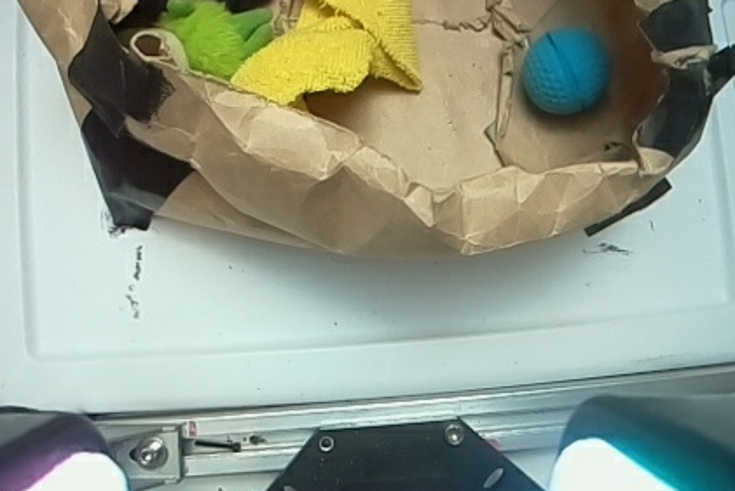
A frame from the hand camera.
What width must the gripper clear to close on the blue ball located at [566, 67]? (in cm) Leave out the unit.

4.1

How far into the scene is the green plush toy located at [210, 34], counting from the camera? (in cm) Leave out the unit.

27.1

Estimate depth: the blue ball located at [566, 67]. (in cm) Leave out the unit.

26.1

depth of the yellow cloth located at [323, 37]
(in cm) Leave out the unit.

26.2

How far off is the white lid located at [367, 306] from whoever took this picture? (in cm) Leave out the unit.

28.9

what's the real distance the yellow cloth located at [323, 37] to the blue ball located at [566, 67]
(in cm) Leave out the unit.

11.2

